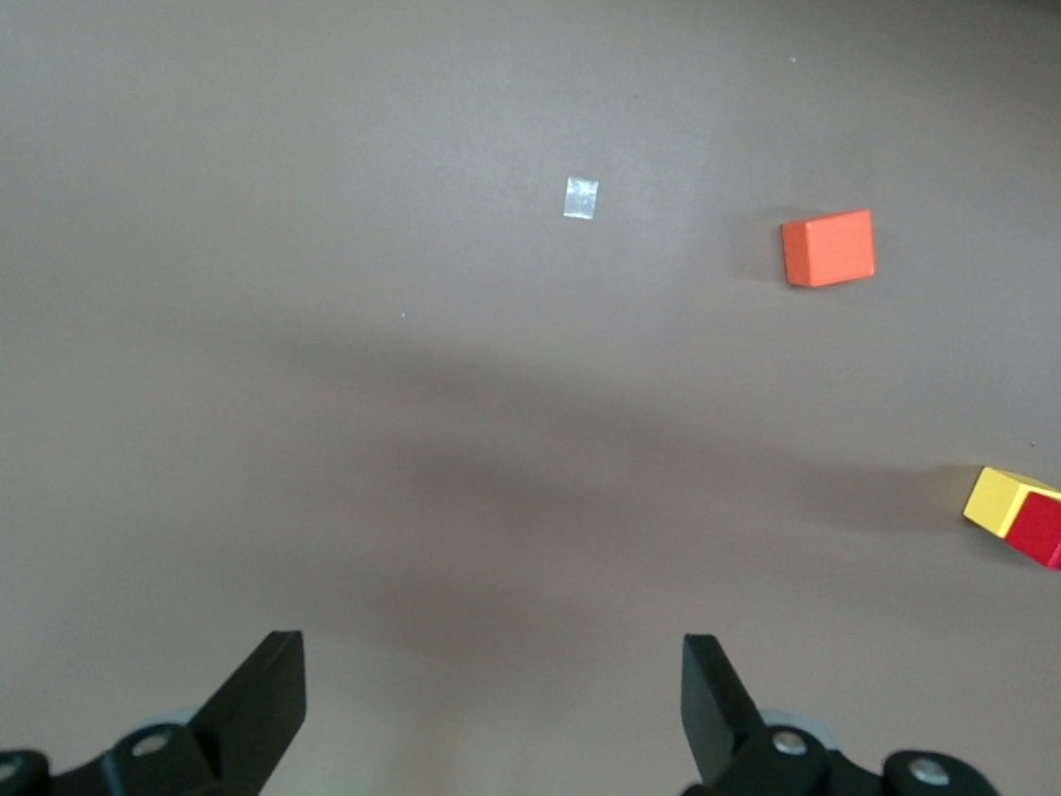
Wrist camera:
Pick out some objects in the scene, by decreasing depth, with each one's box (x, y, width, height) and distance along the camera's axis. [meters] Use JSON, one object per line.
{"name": "yellow and red cube", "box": [963, 468, 98, 101], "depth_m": 0.524}
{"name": "silver square sticker", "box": [564, 177, 34, 42], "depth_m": 0.516}
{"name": "orange cube", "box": [781, 209, 94, 78], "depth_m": 0.478}

